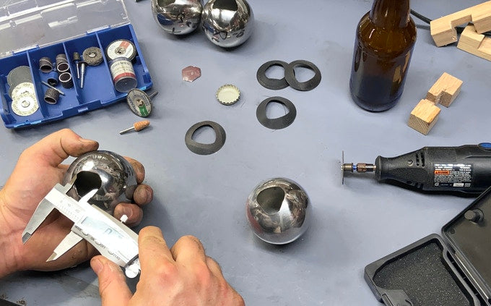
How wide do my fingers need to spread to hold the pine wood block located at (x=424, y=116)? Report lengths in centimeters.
3.1 cm.

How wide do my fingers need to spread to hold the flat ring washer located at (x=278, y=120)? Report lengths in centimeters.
5.0 cm.

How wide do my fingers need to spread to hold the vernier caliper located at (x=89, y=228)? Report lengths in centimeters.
8.5 cm.

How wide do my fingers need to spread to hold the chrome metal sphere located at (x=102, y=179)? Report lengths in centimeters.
7.6 cm.

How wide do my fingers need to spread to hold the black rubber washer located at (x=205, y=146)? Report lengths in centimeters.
4.9 cm.

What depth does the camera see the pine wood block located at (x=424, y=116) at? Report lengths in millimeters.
839 mm.

